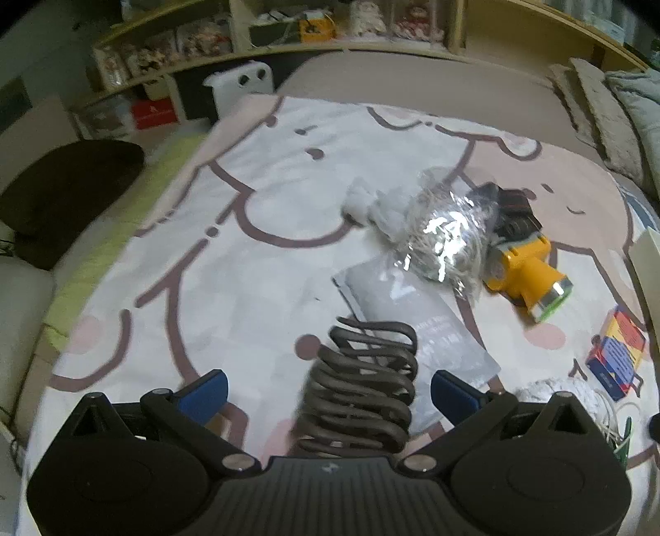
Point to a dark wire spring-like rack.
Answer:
[364,384]

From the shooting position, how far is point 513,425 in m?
0.082

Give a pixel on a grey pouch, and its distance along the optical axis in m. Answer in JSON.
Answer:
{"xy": [416, 317], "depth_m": 0.212}

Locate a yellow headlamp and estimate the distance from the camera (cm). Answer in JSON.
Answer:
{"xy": [524, 268], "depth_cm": 22.4}

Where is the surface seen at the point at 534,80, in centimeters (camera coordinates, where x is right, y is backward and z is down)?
(65.6, -62.3, -70.7)

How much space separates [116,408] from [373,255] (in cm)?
23.1

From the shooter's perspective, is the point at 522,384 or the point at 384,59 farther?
the point at 384,59

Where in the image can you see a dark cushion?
[70, 185]

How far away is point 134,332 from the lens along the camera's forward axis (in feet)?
0.704

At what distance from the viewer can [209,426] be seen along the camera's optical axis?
0.583 ft

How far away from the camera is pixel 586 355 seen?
0.692 feet

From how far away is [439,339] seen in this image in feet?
0.659

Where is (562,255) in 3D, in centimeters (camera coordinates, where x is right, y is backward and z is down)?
(26.1, -27.1, -5.1)

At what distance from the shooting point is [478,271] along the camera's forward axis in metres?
0.229

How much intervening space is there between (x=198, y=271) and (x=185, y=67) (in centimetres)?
108.3

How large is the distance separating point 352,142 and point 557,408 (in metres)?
0.388

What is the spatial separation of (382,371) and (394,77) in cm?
68.5

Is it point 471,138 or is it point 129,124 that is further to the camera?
point 129,124

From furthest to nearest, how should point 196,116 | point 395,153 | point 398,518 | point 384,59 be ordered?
point 196,116
point 384,59
point 395,153
point 398,518

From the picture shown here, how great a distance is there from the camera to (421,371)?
0.193m

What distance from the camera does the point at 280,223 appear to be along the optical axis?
28.6 cm

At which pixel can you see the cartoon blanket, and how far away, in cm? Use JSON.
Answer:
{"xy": [256, 264], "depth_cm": 25.9}
